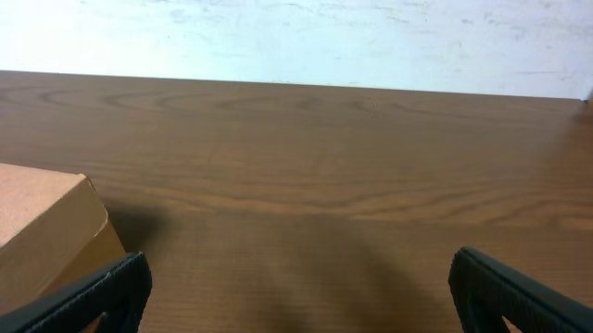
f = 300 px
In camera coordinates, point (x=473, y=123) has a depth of 19.3 inches.
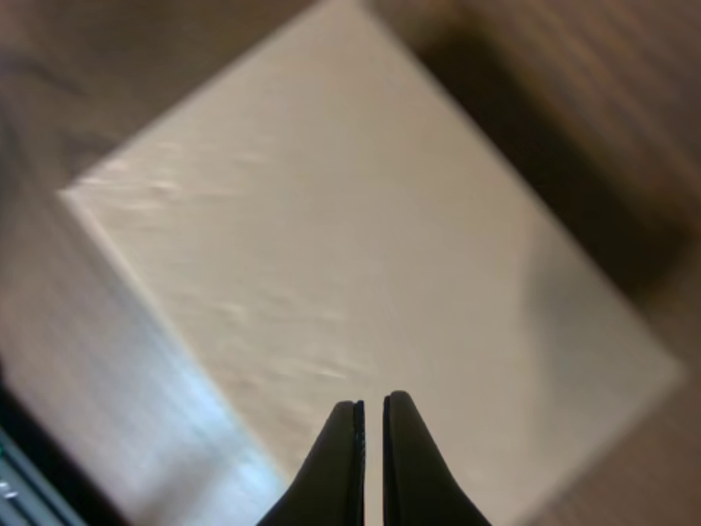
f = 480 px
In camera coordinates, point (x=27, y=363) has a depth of 13.5 inches.
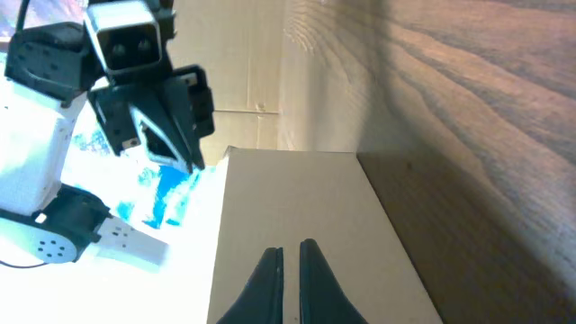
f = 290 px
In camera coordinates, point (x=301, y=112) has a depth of 18.2 inches.
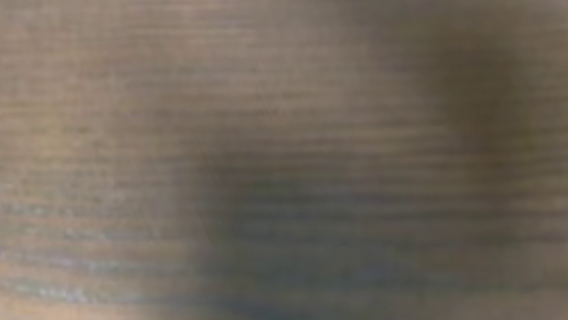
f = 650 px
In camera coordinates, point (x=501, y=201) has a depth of 8.6 inches.
